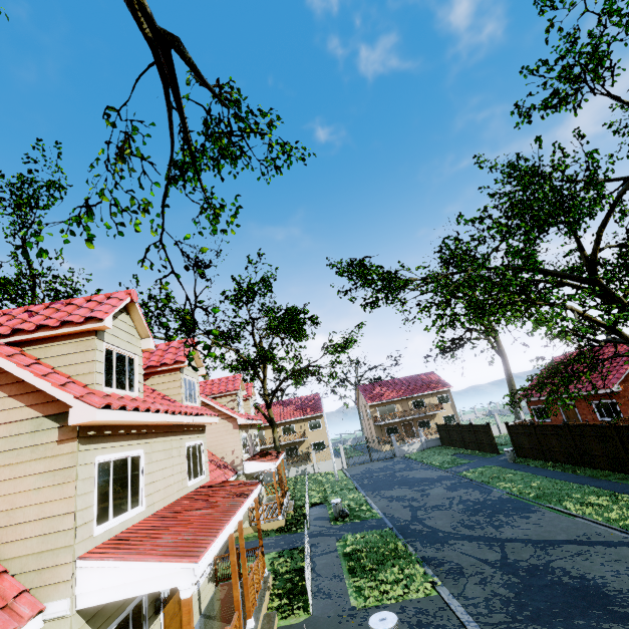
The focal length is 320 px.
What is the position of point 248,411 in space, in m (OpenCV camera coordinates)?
(-5.34, 7.90, 25.75)

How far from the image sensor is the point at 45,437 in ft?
19.5

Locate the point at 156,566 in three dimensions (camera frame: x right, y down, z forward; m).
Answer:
(-2.67, 4.27, 5.37)

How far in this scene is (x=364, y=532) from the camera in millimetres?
15336

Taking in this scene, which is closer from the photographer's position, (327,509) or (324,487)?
(327,509)

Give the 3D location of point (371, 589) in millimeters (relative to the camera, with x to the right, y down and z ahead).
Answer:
(1837, 8874, 10255)

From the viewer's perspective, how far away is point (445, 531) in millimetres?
14066

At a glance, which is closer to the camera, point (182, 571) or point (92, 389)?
point (182, 571)

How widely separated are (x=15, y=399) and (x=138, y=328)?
319cm

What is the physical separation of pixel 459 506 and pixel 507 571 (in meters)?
7.18

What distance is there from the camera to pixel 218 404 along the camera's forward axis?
804 inches

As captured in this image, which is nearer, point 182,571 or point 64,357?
point 182,571

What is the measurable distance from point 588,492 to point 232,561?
16.5 meters

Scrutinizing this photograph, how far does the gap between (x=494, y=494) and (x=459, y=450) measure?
15382mm

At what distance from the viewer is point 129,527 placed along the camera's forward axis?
7006mm

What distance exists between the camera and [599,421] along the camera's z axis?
24169mm

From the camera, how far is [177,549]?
5.85m

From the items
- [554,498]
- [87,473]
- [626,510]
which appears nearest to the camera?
[87,473]

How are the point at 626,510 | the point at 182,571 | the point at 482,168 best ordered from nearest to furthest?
the point at 182,571 → the point at 626,510 → the point at 482,168

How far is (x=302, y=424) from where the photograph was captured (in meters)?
47.7

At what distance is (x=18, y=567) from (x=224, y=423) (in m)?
15.3

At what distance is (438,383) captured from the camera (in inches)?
2005

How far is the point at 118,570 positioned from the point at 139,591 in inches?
19.6
